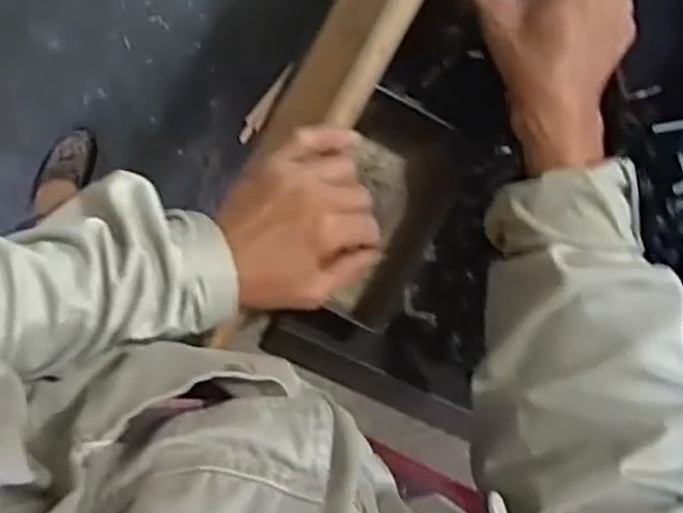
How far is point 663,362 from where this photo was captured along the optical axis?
0.42 metres

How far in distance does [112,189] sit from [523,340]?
24.3 centimetres

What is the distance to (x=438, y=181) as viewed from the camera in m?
0.55

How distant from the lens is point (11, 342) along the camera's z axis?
1.117 feet

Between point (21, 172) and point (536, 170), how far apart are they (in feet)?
3.53

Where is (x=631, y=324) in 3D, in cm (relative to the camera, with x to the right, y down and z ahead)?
(14.7, 3.4, 41.9)

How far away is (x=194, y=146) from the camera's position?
135.0cm

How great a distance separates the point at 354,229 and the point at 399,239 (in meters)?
0.12

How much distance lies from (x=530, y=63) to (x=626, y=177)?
0.08 metres

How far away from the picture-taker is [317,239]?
0.42 metres

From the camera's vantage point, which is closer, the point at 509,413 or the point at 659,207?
the point at 509,413

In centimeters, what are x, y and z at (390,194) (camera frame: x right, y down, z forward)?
(3.4, -4.6, 56.4)

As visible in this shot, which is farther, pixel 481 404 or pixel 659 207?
pixel 659 207

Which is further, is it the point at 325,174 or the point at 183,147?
the point at 183,147

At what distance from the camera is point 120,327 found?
1.259ft

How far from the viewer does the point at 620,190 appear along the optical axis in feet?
1.47

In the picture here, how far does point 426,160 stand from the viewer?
0.55m

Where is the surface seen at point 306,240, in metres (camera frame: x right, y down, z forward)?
(-0.020, -0.010, 0.423)

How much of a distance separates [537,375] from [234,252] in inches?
6.99

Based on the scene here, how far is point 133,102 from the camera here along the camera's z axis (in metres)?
1.32

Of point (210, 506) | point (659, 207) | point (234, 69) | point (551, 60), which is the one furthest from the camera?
point (234, 69)

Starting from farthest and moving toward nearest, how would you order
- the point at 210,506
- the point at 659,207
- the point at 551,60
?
the point at 659,207 → the point at 551,60 → the point at 210,506

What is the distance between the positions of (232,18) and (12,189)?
1.610ft
